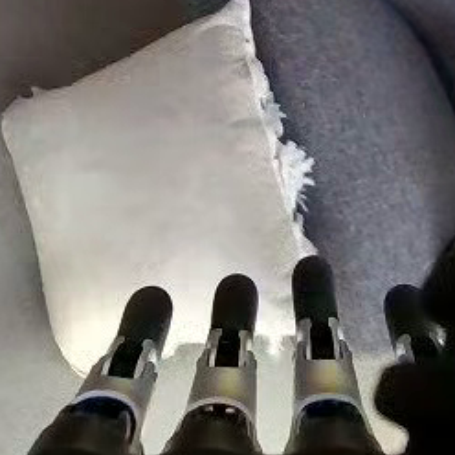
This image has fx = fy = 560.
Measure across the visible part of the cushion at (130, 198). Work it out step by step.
Physical size ≈ 34.8 cm
Endpoints: (31, 223), (303, 155)
Size in pixels = √((303 − 31)² + (223 − 155)²) = 280 px
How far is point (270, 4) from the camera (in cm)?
72.6
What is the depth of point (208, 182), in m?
0.606
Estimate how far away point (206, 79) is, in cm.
63.5
